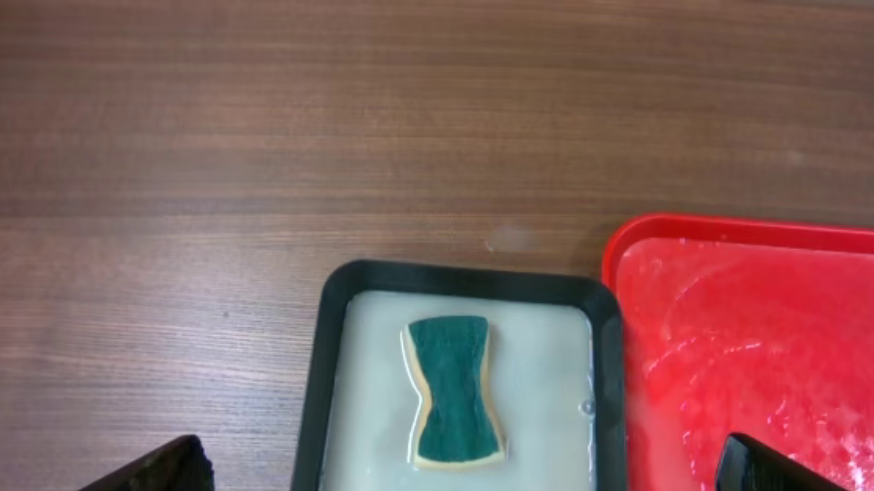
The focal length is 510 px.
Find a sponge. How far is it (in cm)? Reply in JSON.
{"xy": [455, 443], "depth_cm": 29.7}
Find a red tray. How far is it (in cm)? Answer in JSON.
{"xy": [796, 319], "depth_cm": 35.8}
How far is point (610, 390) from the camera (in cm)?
31.9
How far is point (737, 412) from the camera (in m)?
0.335
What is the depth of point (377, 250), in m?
0.369
